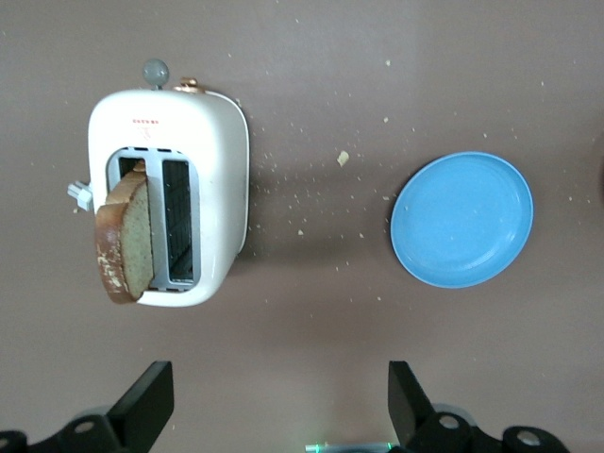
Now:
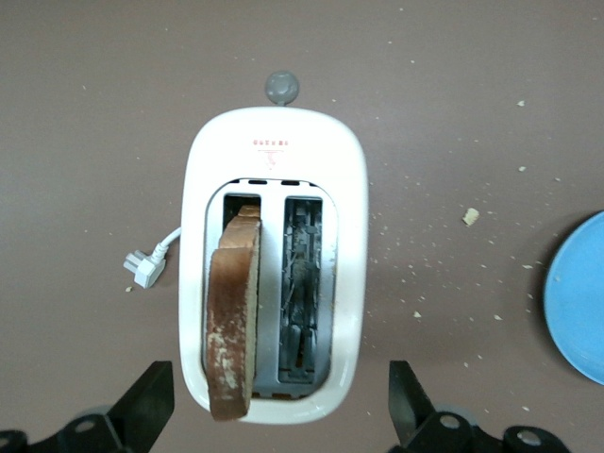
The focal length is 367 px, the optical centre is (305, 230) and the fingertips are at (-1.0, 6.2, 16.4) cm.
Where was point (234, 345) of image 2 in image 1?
[114, 263]
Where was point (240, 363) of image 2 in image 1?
[120, 273]
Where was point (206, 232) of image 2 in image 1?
[108, 183]
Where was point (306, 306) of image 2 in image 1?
[187, 233]
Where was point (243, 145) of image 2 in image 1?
[125, 123]
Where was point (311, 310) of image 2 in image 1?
[189, 236]
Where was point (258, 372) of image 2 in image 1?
[155, 275]
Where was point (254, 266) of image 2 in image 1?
[137, 211]
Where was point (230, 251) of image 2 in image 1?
[109, 207]
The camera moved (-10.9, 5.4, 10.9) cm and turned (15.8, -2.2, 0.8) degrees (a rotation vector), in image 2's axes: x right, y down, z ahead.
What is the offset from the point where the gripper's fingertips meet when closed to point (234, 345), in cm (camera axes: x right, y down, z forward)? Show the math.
Same point in image 1: (114, 263)
Lens distortion: small
Without the rotation = (114, 263) rotated by (-15.8, 2.2, -0.8) degrees = (121, 371)
Parallax in x = 121 − 234 = -113 px
Pixels from centre = 121 − 305 = -184 px
Depth = (focal length × move right − pixels from centre × move ahead) / parallax = (367 × (-10.9) − (-184) × 10.9) / (-113) = (-4000.3 − (-2005.6)) / (-113) = -1994.7 / (-113) = 17.7 cm
Right of the camera = (x − centre x) × depth / focal length = (234 − 305) × 17.7 / 367 = -3.4 cm
Down from the camera = (y − centre y) × depth / focal length = (345 − 230) × 17.7 / 367 = 5.5 cm
Offset = (right, down, depth) − fingertips = (-3.4, 5.5, 17.7) − (-1.0, 6.2, 16.4) = (-2.4, -0.7, 1.3) cm
If I closed now, would that point be between the fingertips? maybe
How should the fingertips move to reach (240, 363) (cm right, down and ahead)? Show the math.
Same point in image 1: (120, 273)
Lens distortion: small
Without the rotation = (120, 273) rotated by (-15.8, 2.2, -0.8) degrees = (126, 383)
Parallax in x = 126 − 240 = -114 px
Pixels from centre = 126 − 305 = -179 px
Depth = (focal length × move right − pixels from centre × move ahead) / parallax = (367 × (-10.9) − (-179) × 10.9) / (-114) = (-4000.3 − (-1951.1)) / (-114) = -2049.2 / (-114) = 18.0 cm
Right of the camera = (x − centre x) × depth / focal length = (240 − 305) × 18.0 / 367 = -3.2 cm
Down from the camera = (y − centre y) × depth / focal length = (363 − 230) × 18.0 / 367 = 6.5 cm
Offset = (right, down, depth) − fingertips = (-3.2, 6.5, 18.0) − (-1.0, 6.2, 16.4) = (-2.2, 0.3, 1.6) cm
If I closed now, would that point be between the fingertips? no
